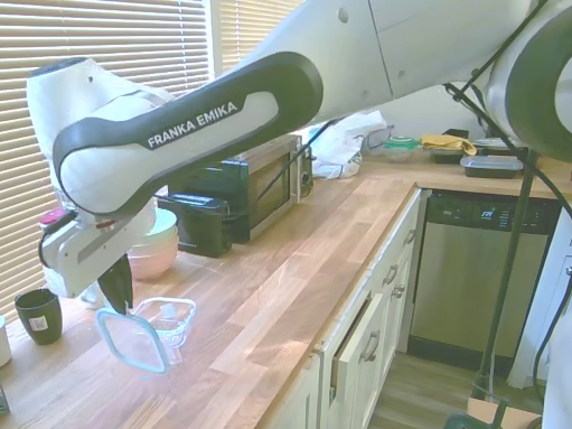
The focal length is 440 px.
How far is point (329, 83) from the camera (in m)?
0.349
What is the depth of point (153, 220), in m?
0.668
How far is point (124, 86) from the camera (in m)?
0.467
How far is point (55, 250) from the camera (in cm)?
51.6
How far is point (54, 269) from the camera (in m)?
0.525
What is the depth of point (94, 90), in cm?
46.2
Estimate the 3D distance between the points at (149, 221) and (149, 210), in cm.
1.7
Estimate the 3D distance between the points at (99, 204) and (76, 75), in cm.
15.2
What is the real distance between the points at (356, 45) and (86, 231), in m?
0.363
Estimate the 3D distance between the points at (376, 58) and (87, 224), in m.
0.364
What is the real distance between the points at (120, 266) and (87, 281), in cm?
7.3
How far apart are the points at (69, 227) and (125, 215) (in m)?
0.148
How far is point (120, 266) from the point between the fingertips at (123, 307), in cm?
8.0
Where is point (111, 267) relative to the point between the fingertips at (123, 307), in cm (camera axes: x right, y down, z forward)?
-0.2, -6.2, -6.6
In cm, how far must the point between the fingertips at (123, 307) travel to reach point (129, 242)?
11.3
